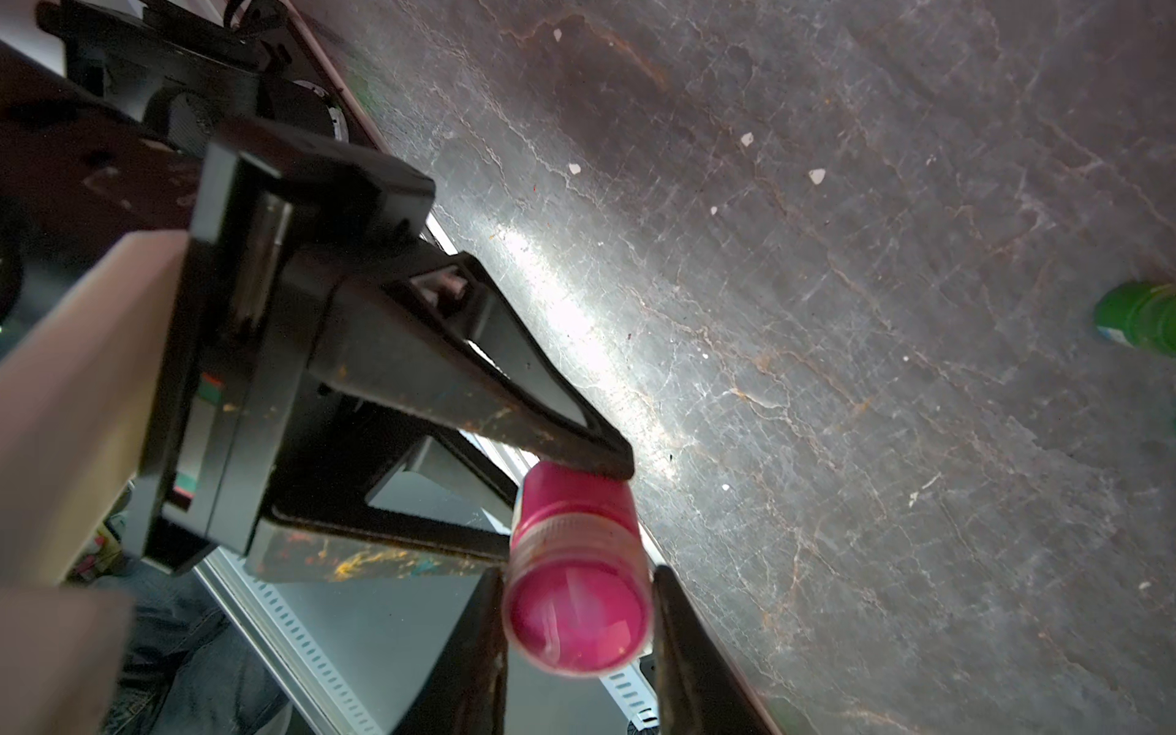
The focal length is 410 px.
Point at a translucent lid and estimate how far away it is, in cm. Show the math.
Position in the image: (576, 617)
Opposite edges: (504, 595), (651, 595)
Size in pixels = 651 - 504 = 147 px
Physical size ≈ 3.1 cm
Distance from the camera = focal length × physical size / size in pixels = 410 × 3.1 / 147 = 8.6 cm
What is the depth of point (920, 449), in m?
0.282
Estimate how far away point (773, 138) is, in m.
0.260
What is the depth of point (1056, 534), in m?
0.273
